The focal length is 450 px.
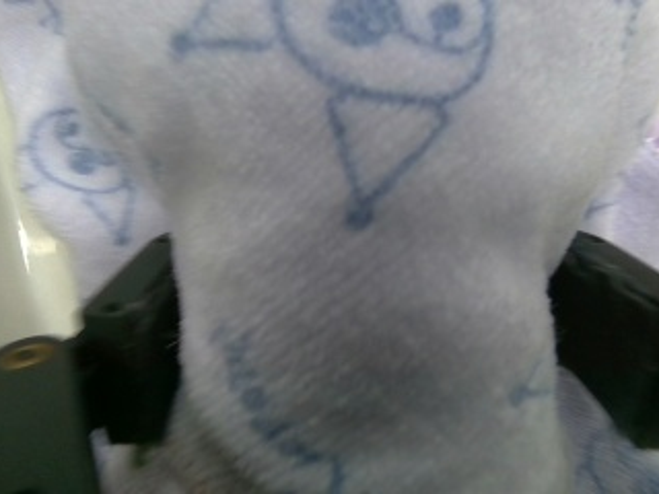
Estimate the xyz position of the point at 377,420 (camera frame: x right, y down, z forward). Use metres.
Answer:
(0.007, 0.025, 0.065)

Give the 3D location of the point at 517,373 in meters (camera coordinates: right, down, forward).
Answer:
(0.028, 0.019, 0.067)

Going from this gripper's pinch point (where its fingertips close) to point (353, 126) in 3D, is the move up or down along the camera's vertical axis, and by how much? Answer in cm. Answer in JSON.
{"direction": "up", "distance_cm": 2.2}

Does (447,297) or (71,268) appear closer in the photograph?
(447,297)

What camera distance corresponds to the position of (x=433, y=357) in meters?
0.06

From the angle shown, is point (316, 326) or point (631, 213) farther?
point (631, 213)

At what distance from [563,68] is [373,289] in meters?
0.04

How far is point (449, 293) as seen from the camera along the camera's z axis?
0.205 feet

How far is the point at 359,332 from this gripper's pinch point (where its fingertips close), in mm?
51

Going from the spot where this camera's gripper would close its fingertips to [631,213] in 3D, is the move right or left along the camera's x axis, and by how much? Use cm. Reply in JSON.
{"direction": "right", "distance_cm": 5.5}

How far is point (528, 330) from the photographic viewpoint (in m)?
0.07

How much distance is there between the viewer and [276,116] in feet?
0.20

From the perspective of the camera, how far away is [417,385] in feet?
0.21

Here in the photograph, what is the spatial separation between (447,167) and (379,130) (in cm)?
1.1

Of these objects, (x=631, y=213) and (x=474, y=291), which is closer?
(x=474, y=291)

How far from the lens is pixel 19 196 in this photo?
112 mm

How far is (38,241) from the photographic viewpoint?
0.11 m

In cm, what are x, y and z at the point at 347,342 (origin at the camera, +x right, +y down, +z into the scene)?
(0.2, 1.3, 6.2)

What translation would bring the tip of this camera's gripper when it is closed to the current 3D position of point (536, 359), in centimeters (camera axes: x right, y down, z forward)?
(2.2, 1.1, -4.4)

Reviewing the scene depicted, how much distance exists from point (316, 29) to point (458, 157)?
25mm

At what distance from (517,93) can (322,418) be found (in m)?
0.05

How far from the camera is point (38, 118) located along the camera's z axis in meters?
0.09

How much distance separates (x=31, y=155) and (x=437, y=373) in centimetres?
8.8

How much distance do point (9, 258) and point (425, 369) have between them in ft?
0.34

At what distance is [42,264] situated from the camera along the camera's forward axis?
4.39 inches
